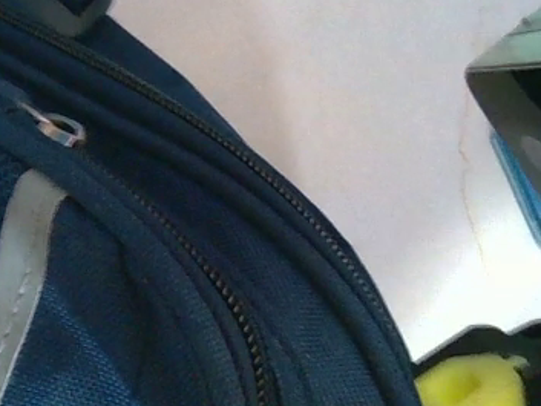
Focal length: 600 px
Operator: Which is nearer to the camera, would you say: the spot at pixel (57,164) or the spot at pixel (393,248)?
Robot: spot at pixel (57,164)
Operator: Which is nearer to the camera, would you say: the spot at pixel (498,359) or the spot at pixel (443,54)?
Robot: spot at pixel (498,359)
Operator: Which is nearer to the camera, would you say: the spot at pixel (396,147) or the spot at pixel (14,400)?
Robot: spot at pixel (14,400)
